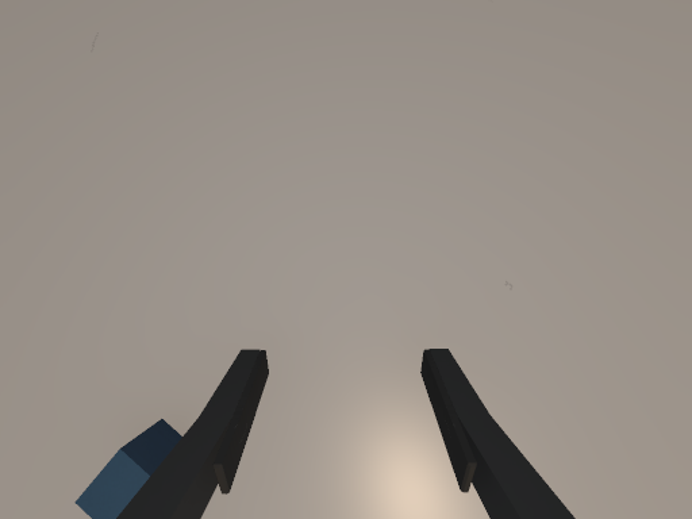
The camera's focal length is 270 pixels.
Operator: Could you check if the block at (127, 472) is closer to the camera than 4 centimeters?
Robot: no
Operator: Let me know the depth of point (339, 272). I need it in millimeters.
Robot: 101
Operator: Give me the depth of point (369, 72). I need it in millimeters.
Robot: 110
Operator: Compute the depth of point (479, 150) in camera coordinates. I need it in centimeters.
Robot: 10.7
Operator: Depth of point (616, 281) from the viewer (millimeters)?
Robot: 102
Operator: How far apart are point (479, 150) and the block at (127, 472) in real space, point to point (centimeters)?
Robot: 15.8
